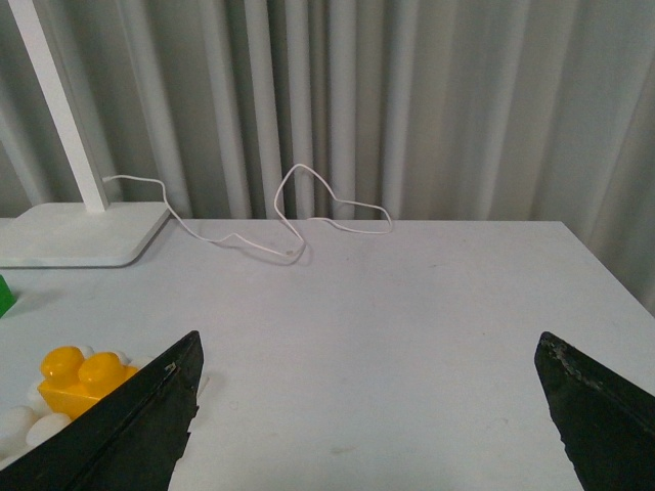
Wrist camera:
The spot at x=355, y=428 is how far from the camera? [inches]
12.0

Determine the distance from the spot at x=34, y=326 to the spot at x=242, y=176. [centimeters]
32.5

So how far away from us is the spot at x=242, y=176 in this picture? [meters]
0.613

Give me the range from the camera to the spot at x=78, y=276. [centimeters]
48.2

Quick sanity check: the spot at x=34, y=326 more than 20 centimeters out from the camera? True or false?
True.

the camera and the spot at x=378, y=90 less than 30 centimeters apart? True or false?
False.

